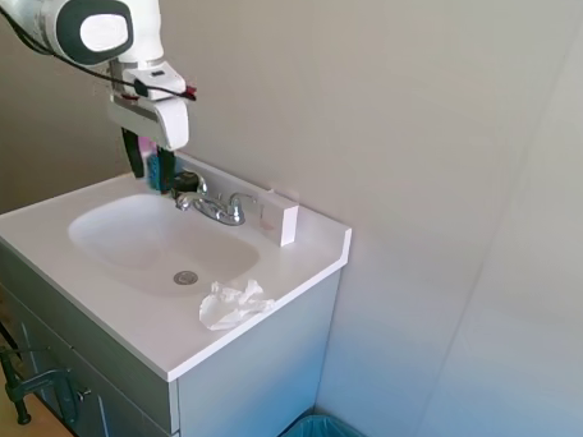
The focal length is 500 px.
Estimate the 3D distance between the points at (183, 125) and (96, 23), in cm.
18.6
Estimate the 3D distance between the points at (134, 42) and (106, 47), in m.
0.059
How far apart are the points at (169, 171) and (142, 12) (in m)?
0.247
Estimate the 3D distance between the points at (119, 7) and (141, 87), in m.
0.111
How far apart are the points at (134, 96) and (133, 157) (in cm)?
14.1
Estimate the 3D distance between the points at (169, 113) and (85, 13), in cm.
17.2
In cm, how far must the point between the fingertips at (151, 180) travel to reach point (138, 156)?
5.2
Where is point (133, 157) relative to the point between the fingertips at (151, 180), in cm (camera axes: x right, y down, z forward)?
-3.3, -4.2, 0.0
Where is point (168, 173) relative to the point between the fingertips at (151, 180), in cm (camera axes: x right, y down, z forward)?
3.7, -0.4, -4.9
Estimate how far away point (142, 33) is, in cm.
73.3
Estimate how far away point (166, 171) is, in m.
0.861
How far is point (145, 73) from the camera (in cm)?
75.4
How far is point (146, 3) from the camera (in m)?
0.715
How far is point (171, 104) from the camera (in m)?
0.762
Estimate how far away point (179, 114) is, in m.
0.773
